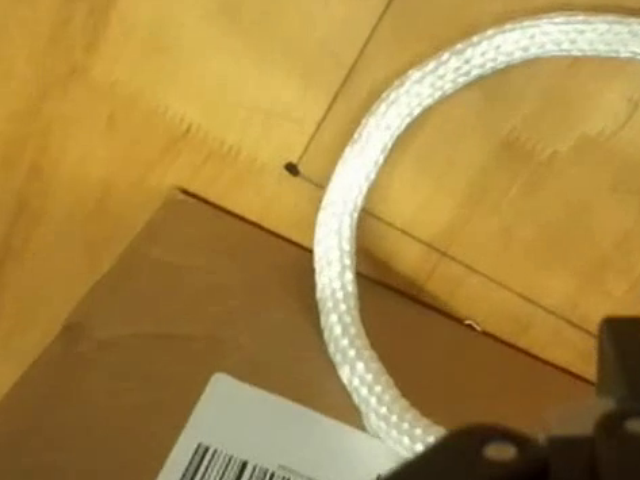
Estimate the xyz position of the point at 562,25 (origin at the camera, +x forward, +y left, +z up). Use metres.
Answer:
(0.305, -0.076, 0.068)

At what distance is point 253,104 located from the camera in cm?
35.5

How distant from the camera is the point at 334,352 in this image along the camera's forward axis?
1.094 feet

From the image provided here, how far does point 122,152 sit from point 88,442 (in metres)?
0.13

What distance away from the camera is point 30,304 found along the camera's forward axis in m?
0.43

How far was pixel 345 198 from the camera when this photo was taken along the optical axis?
346mm

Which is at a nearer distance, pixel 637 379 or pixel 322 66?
pixel 637 379

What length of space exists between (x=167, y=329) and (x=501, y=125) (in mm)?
128

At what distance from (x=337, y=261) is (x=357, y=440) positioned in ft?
0.22

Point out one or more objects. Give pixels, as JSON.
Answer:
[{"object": "white braided rope", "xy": [570, 35]}]

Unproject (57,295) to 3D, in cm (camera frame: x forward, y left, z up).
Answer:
(42.7, 10.4, -2.3)

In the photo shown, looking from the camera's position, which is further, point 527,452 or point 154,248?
point 154,248

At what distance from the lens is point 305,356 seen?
0.33 m

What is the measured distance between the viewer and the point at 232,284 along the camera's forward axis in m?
0.35

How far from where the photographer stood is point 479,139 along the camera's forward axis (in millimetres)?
338

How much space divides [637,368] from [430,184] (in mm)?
216

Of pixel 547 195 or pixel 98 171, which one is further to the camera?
pixel 98 171

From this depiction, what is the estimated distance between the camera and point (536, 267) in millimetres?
359
